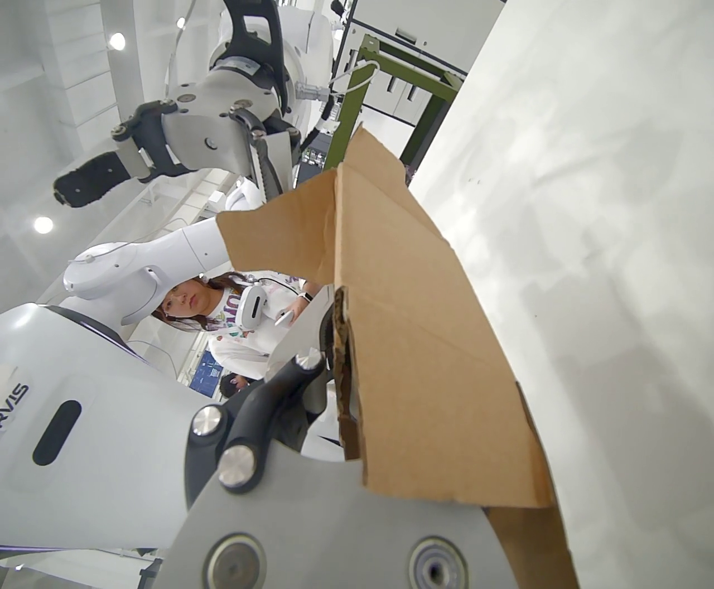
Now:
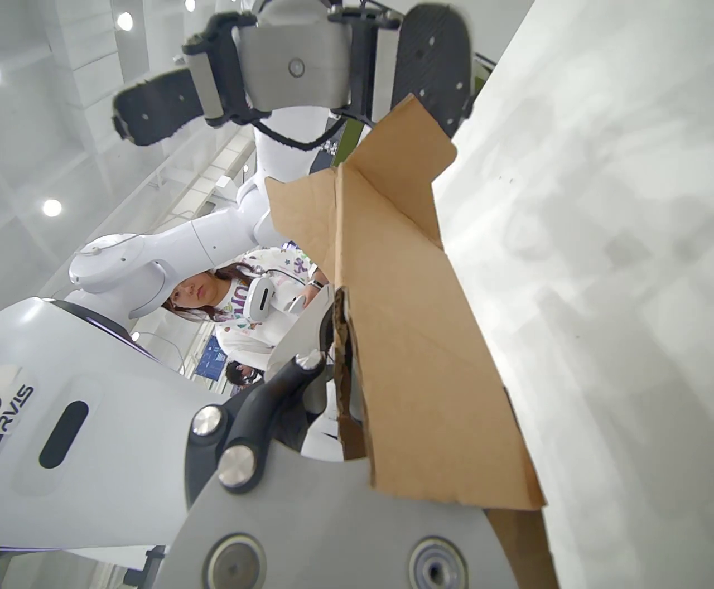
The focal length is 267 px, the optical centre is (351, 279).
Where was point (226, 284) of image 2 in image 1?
[218, 294]
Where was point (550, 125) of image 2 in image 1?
[510, 129]
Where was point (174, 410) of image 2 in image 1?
[165, 410]
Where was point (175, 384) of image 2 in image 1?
[170, 388]
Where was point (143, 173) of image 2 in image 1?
[136, 189]
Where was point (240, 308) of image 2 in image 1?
[232, 316]
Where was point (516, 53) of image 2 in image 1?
[483, 66]
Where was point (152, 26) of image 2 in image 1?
[144, 45]
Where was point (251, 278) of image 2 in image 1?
[243, 286]
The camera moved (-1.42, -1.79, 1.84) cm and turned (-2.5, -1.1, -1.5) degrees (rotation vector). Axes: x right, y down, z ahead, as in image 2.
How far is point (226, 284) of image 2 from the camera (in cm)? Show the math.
Match in image 1: (218, 294)
Lens distortion: small
Without the rotation = (218, 294) rotated by (2.5, 1.1, 1.5) degrees = (224, 279)
Parallax in y = 279 − 284 = -5 px, too small to triangulate
Depth ≈ 88.9 cm
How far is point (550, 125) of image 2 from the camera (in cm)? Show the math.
Match in image 1: (510, 129)
Lens distortion: too large to triangulate
Depth ≈ 24.8 cm
